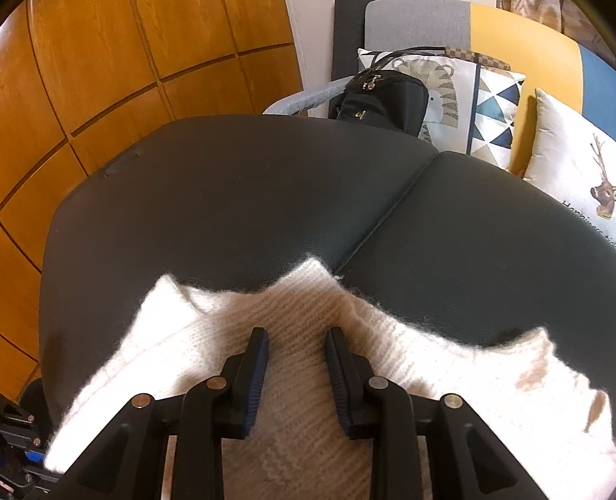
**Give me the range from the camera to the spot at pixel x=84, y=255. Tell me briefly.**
About 246 millimetres from the camera.

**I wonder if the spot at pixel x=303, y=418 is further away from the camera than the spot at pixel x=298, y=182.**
nope

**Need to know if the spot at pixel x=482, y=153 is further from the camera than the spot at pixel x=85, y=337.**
yep

